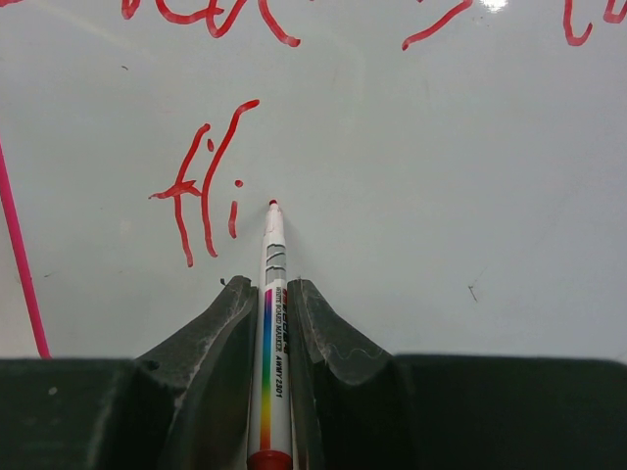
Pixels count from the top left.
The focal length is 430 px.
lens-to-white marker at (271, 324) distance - 12.4 centimetres
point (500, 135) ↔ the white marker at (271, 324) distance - 13.8 centimetres
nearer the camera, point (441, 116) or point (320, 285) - point (441, 116)
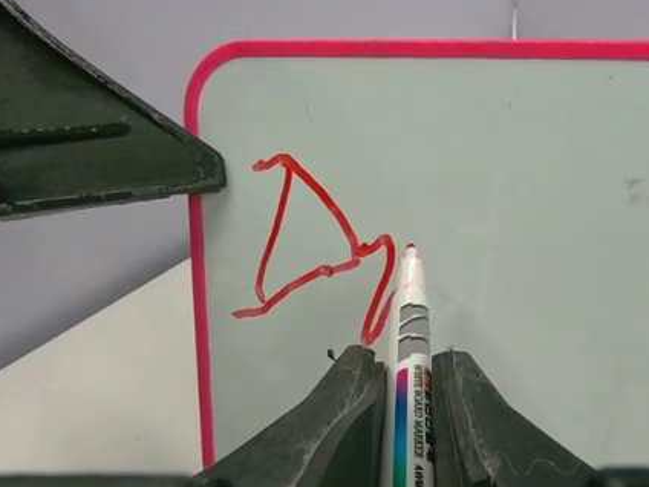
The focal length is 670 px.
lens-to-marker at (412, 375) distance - 13.8 centimetres
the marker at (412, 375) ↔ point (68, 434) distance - 40.8 centimetres
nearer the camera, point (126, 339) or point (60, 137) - point (60, 137)
